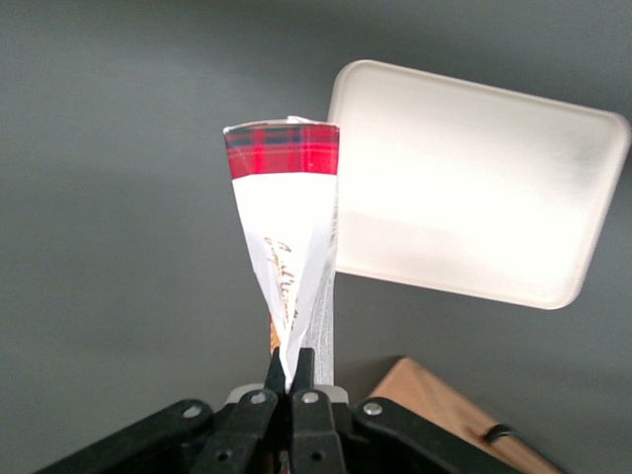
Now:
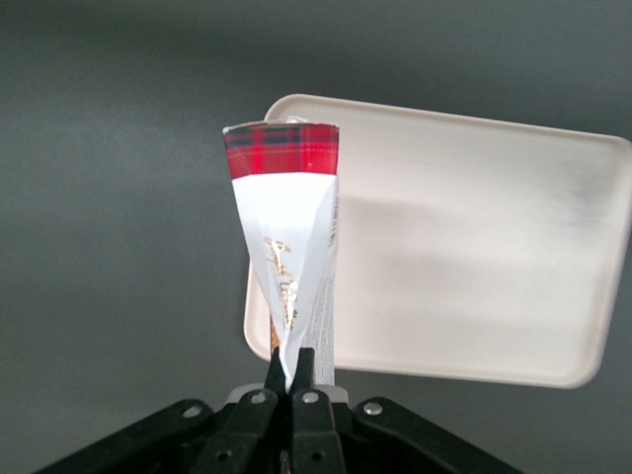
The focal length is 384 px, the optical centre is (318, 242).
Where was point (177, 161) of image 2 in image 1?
[266, 107]
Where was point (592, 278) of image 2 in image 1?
[581, 226]
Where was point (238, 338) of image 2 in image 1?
hidden
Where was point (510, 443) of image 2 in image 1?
[503, 352]
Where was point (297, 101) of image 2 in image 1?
[366, 65]
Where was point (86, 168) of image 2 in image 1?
[195, 108]
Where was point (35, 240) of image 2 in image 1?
[151, 162]
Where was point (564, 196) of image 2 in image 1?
[566, 158]
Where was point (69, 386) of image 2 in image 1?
[167, 280]
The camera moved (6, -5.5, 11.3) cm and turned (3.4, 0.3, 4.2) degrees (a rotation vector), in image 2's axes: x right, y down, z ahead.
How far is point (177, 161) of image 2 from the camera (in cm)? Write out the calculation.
In image 1: (266, 107)
Lens distortion: small
With the camera's turn undone = (266, 107) rotated by (-3.4, -0.3, -4.2) degrees = (256, 136)
Shift in x = 256 − 177 = 79 px
Pixels from centre = 256 − 318 = -62 px
Depth = (focal length × move right − pixels from centre × move ahead) / shift = (384 × 6 − (-62) × 11.3) / 79 = (2304 − (-700.6)) / 79 = 3004.6 / 79 = 38.0 cm
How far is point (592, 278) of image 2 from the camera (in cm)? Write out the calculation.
In image 1: (581, 226)
Lens distortion: small
With the camera's turn undone = (581, 226) rotated by (-3.4, -0.3, -4.2) degrees = (576, 230)
Shift in y = 230 − 278 = -48 px
Pixels from centre = 230 − 242 = -12 px
Depth = (focal length × move down − pixels from centre × move ahead) / shift = (384 × (-5.5) − (-12) × 11.3) / (-48) = (-2112 − (-135.6)) / (-48) = -1976.4 / (-48) = 41.2 cm
